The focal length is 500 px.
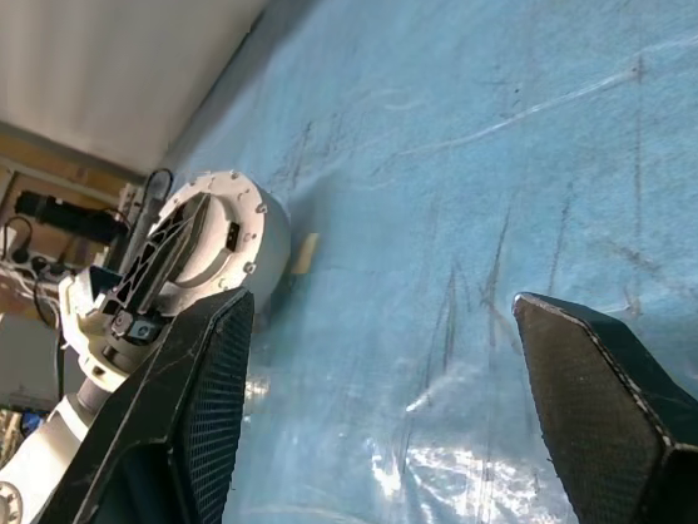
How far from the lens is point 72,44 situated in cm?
81.2

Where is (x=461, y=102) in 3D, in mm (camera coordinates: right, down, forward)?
(44, -63, 195)

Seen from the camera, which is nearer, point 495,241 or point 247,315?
point 247,315

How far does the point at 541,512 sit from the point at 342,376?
9.5 cm

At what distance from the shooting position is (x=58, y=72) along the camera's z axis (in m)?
0.887

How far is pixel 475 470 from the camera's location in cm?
13.5

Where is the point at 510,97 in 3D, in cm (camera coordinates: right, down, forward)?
(5.6, -5.7, 17.2)

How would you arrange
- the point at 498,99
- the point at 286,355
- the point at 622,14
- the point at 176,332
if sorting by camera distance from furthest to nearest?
the point at 286,355 → the point at 498,99 → the point at 622,14 → the point at 176,332

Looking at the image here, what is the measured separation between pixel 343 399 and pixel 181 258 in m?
0.110

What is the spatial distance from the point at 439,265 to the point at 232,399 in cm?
10.5

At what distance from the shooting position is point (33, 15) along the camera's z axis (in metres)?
0.752

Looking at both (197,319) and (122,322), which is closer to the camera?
(197,319)

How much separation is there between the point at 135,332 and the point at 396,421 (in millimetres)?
143

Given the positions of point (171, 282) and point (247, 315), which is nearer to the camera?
point (247, 315)

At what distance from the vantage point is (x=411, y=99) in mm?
227

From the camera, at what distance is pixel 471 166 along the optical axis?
0.178 meters

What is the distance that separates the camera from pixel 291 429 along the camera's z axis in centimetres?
21.7

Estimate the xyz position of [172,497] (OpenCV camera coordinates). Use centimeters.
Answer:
(-2.3, 3.0, 6.2)

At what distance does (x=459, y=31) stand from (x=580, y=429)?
0.181 meters

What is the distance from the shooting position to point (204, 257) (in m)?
0.239

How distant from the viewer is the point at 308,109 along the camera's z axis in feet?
1.111

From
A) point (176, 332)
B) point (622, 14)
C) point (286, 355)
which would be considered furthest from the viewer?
point (286, 355)

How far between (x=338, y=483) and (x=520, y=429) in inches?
3.11
